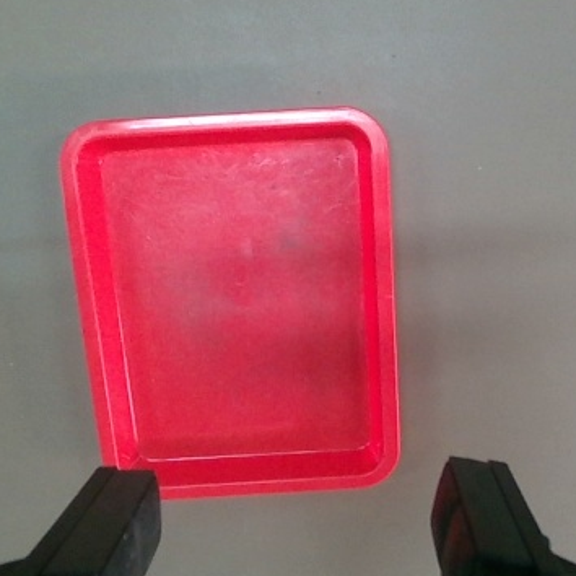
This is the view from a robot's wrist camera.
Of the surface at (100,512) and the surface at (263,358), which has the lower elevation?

The surface at (263,358) is lower.

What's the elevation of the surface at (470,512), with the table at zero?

It's 36.5 cm up.

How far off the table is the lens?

The camera is at 54.5 cm.

